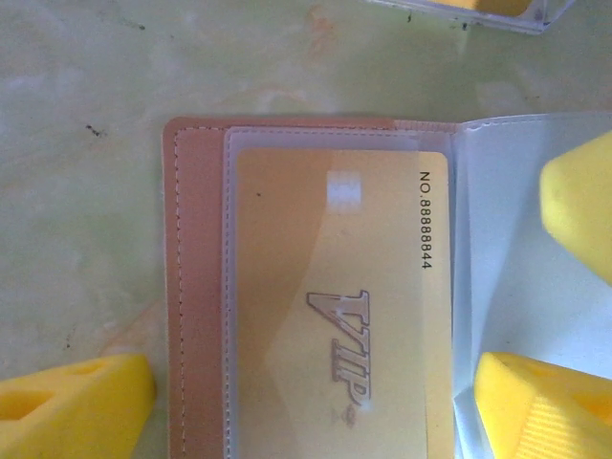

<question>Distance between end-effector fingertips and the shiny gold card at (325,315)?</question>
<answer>0.9 centimetres</answer>
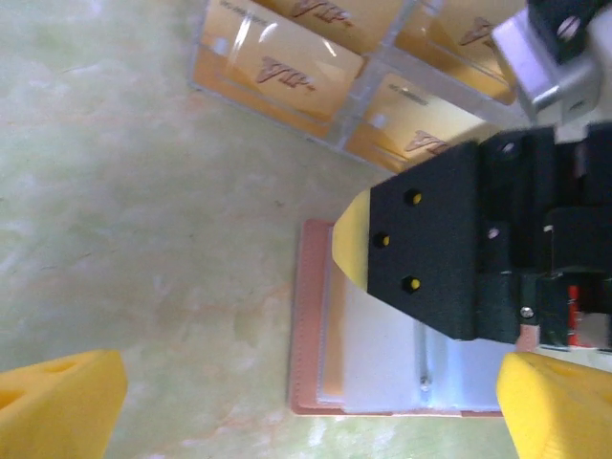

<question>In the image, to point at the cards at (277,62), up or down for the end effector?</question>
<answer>up</answer>
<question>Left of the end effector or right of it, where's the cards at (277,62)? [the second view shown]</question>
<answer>left</answer>
